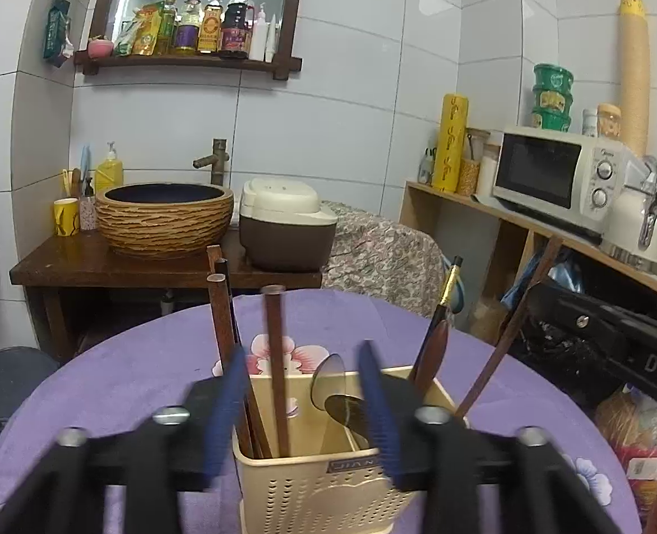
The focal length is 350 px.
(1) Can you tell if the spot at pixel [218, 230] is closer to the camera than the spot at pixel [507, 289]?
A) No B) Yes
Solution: B
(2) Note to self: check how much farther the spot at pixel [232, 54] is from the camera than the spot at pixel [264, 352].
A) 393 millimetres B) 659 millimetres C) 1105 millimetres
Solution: A
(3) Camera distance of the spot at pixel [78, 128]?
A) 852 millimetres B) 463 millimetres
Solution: A
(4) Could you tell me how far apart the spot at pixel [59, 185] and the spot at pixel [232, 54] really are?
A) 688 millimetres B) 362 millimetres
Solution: A
